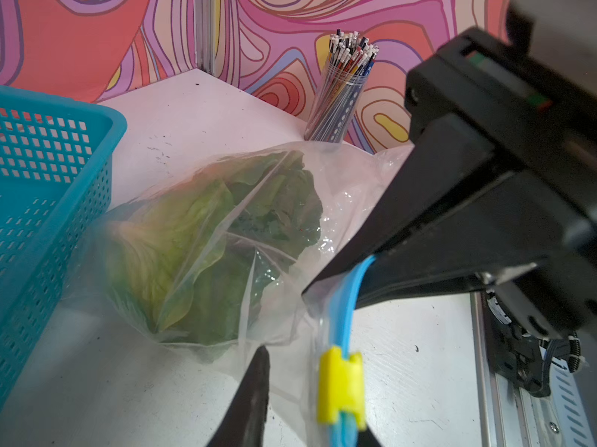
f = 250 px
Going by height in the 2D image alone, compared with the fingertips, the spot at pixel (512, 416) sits lower.
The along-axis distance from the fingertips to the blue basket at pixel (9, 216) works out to 19.6 cm.
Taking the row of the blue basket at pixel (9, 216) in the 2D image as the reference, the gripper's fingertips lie below it.
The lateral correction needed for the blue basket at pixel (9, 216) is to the left.
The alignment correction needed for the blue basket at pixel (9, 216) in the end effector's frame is 32.5 cm to the left and 3.9 cm down.
